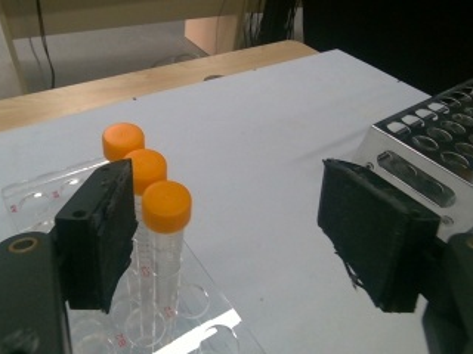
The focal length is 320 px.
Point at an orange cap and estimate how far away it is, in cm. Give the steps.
Position in the image: (166, 202)
Opposite edges: (167, 182), (167, 232)
Size in the image = 232 − 182 = 50 px
Real size ≈ 2.1 cm
Depth = focal length × real size / size in the image = 320 × 2.1 / 50 = 13.4 cm
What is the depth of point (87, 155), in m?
0.325
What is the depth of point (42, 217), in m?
0.182
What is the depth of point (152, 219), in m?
0.130
